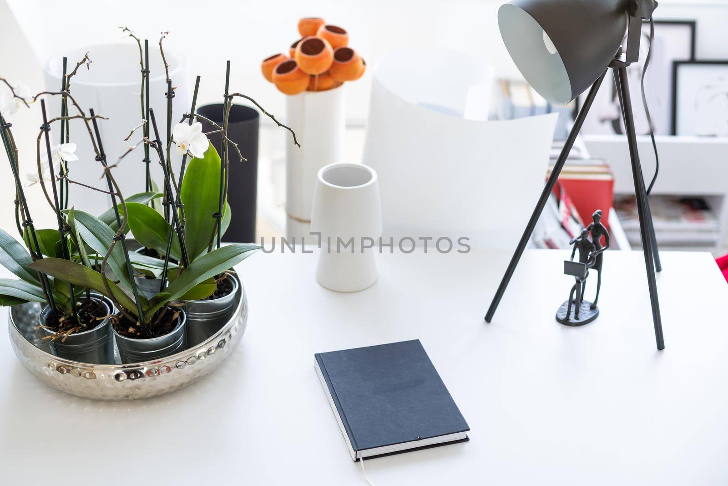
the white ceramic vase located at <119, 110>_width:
0.26 meters.
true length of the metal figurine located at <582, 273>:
0.20 meters.
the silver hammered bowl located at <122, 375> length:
0.31 meters.
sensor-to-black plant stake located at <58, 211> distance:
1.50 meters.
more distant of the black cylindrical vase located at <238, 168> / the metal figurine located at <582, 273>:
The black cylindrical vase.
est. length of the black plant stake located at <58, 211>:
0.33 meters.
